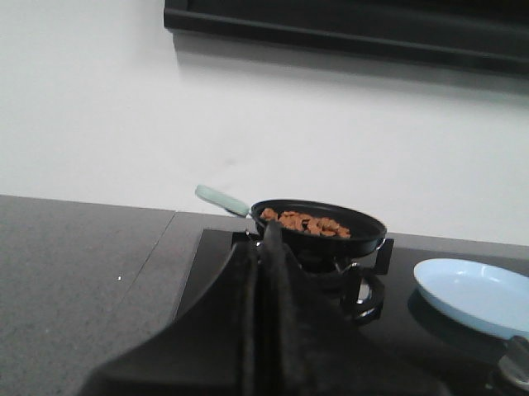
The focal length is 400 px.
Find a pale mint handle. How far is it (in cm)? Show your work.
Position in the image: (208, 194)
Edge pixels: (196, 189), (248, 212)
Span in the image = sqrt((248 - 196)^2 + (212 - 189)^2) = 57 px
Real span: about 6.1 cm
Depth = focal length * real span / span in the image = 400 * 6.1 / 57 = 42.8 cm
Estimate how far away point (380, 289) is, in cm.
49.7
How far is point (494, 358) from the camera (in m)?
0.399
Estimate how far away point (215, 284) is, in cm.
9.6
